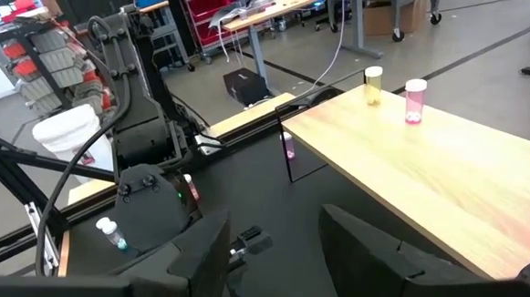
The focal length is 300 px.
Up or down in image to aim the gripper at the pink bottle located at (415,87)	up
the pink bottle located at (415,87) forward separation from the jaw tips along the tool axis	33.3 centimetres
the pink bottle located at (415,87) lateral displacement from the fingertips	23.0 centimetres to the right
